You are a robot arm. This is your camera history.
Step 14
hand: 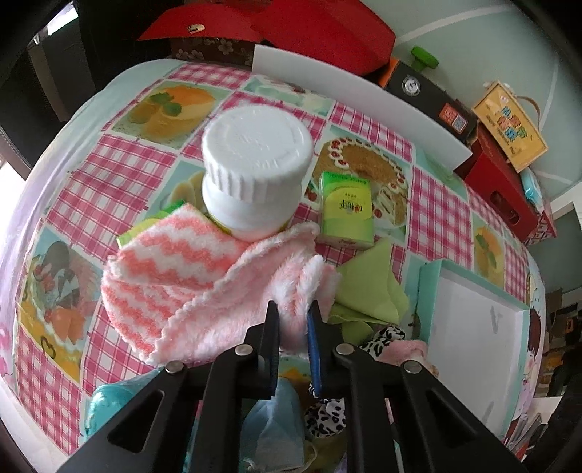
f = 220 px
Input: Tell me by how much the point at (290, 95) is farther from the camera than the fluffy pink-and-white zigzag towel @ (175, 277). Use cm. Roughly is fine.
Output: 13 centimetres
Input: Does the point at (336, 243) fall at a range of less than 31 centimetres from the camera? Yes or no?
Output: yes
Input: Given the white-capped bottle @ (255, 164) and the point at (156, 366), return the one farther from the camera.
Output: the point at (156, 366)
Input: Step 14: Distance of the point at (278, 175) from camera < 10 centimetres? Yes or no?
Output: yes
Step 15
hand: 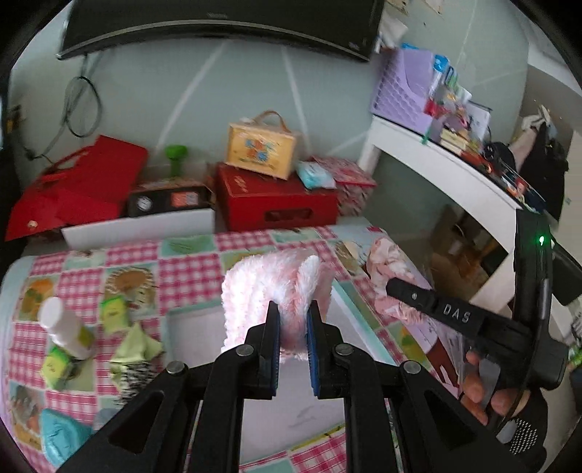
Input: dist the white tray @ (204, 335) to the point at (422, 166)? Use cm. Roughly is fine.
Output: 72 centimetres
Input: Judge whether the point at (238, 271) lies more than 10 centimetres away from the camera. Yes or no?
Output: yes
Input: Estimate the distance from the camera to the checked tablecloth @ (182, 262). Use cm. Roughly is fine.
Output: 39 centimetres
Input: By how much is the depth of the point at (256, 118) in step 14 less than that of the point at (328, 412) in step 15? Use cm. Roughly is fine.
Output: 15 centimetres
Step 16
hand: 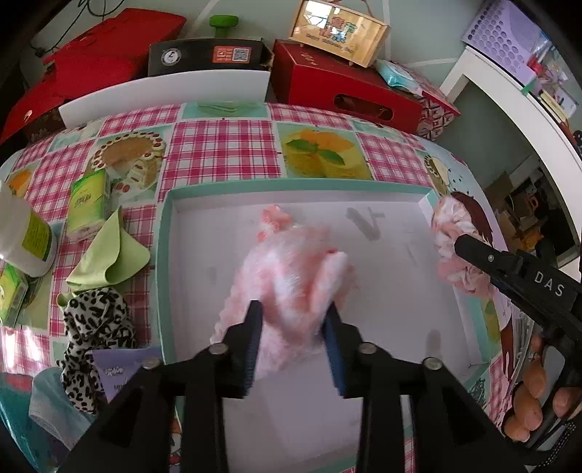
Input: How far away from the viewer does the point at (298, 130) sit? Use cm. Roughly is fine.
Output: 26 centimetres
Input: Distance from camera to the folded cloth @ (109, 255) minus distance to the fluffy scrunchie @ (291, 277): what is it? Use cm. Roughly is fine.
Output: 2 centimetres
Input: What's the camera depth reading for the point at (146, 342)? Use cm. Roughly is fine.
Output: 13 centimetres
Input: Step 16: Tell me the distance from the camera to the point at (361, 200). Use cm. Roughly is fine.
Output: 23 centimetres
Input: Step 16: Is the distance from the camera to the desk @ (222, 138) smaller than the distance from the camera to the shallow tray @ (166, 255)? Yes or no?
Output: no
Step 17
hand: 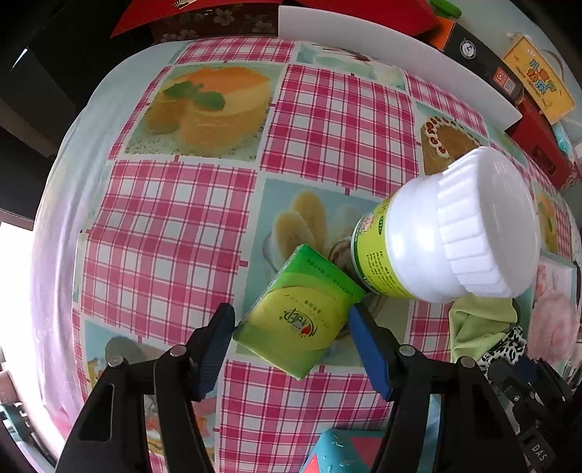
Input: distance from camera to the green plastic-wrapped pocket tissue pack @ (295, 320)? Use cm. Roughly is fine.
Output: 11 centimetres
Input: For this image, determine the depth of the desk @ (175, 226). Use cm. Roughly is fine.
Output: 13 centimetres
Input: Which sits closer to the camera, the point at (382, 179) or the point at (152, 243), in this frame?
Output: the point at (152, 243)
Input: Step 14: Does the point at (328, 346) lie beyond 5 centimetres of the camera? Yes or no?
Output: yes
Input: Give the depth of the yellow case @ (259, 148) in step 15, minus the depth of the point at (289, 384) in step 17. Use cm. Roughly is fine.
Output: 47 centimetres
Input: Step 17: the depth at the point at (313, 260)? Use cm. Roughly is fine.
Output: 12 centimetres
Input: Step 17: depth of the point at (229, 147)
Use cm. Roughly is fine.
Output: 14 centimetres
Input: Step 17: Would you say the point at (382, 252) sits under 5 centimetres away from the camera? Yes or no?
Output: no
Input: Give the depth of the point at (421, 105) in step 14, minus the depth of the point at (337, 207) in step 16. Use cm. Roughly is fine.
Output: 3 centimetres
